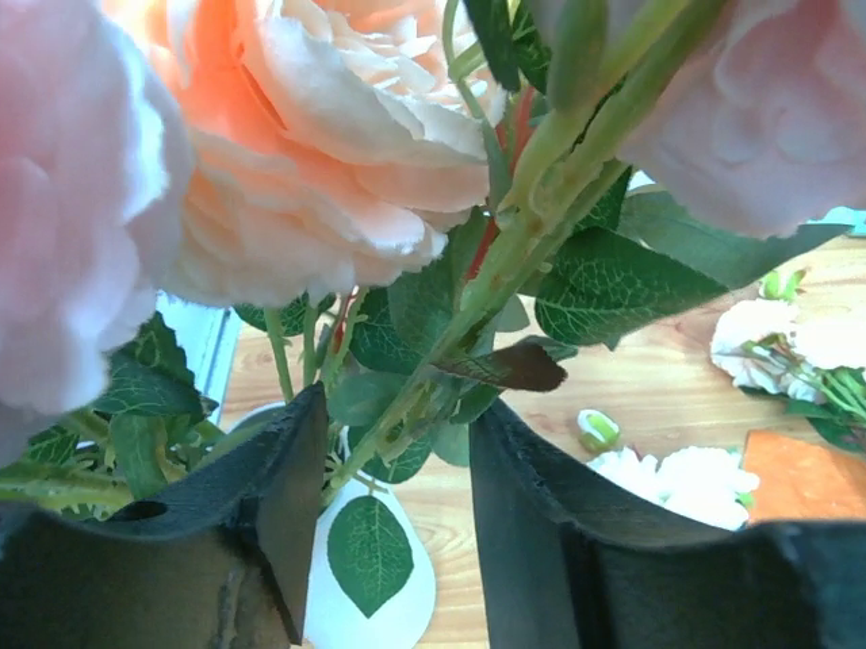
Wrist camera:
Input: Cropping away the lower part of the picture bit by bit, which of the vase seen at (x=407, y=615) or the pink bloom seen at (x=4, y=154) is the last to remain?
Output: the pink bloom
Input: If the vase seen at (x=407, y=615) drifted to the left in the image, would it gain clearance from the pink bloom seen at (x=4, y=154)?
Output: no
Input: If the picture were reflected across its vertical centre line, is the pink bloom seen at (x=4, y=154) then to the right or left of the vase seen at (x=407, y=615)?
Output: right
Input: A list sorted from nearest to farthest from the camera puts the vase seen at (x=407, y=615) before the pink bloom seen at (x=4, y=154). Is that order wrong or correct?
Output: wrong
